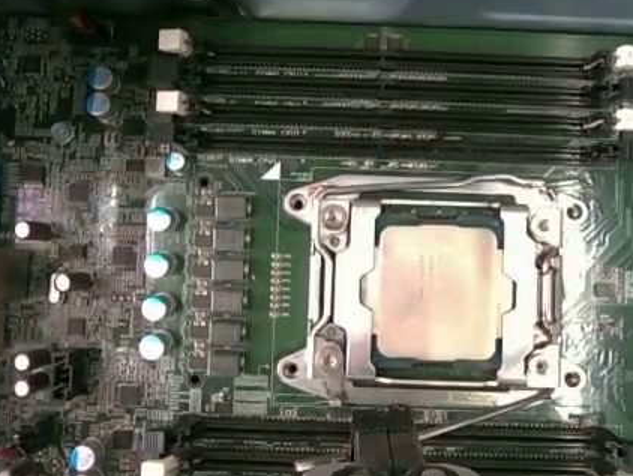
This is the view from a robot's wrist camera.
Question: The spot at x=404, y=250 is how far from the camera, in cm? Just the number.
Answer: 19.2

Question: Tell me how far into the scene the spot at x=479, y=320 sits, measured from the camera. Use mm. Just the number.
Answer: 191

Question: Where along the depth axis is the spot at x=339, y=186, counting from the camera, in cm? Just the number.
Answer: 19.8

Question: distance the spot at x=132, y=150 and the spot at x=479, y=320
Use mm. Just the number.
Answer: 128

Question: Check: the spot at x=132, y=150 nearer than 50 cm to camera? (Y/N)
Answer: Y.

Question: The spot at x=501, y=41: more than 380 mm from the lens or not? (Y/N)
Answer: N.

